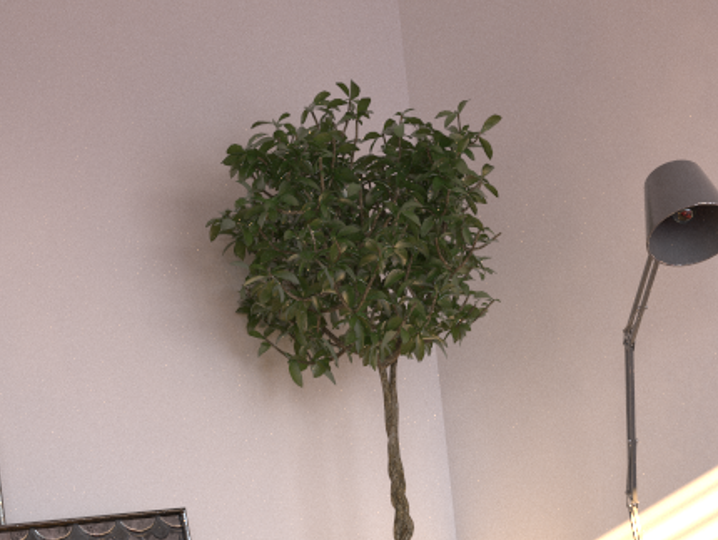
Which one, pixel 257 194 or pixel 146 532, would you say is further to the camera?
pixel 257 194

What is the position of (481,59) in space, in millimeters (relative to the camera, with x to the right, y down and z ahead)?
(354, -598, 4299)

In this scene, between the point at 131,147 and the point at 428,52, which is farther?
the point at 428,52

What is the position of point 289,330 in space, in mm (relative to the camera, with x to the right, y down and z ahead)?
(-172, 152, 3733)

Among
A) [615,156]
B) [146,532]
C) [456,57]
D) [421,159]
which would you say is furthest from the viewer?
[456,57]

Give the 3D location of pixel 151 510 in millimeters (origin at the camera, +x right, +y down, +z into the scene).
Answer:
(-479, 556, 3426)

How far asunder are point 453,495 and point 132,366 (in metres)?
1.13

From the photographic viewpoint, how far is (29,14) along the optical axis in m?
3.68

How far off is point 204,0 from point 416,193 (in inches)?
35.2

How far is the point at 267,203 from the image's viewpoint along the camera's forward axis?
3.49 metres

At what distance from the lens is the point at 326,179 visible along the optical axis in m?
3.66

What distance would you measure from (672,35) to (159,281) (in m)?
1.44

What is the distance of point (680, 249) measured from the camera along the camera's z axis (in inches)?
122

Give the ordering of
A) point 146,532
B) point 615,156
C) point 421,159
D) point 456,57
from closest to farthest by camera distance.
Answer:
point 146,532, point 421,159, point 615,156, point 456,57

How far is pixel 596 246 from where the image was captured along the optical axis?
3.96m

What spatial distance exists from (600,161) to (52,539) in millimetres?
1733

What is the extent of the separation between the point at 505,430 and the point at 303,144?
3.69 ft

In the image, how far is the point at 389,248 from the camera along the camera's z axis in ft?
11.3

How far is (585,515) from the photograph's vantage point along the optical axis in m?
3.95

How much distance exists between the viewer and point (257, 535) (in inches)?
151

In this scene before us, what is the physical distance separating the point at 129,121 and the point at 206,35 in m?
0.37

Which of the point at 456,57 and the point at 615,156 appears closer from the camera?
the point at 615,156

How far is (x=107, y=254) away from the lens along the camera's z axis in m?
3.69
